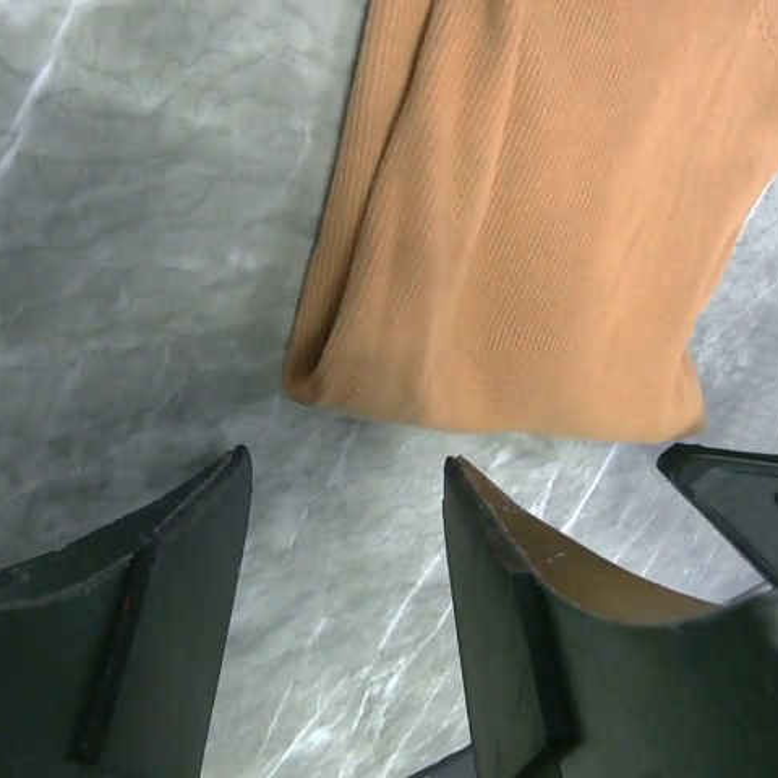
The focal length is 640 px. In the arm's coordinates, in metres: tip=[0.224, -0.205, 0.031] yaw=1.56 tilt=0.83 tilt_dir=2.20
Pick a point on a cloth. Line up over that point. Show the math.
Cloth: at (555, 162)
Going straight down, the gripper lands at: (293, 435)
Offset right in the image ~ 0.068 m
Offset up in the image ~ 0.065 m
Image right, in the arm's axes = (cos(yaw), sin(yaw)) = (cos(1.56), sin(1.56)) = (0.011, 1.000)
Image up, in the arm's axes = (-sin(yaw), cos(yaw)) = (-1.000, 0.011)
Move = offset right * image right + offset up * image up = 0.068 * (0.011, 1.000) + 0.065 * (-1.000, 0.011) = (-0.064, 0.069) m
New position = tip + move = (0.224, -0.205) + (-0.064, 0.069) = (0.160, -0.136) m
Length of the move = sqrt((-0.064)**2 + 0.069**2) = 0.094 m
Lined up before the move (within 0.02 m)? 0.094 >= 0.02, so no
